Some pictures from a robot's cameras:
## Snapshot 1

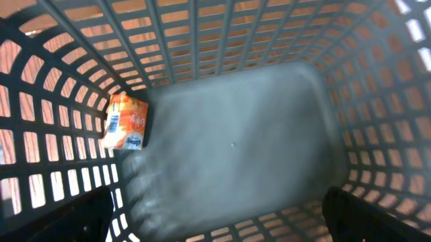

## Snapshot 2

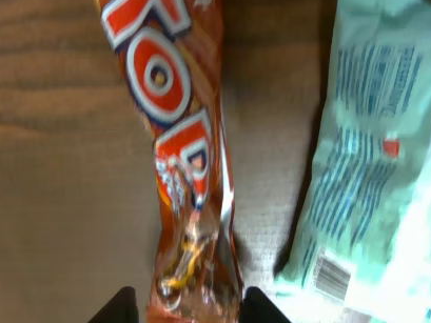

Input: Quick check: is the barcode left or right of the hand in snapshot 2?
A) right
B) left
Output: A
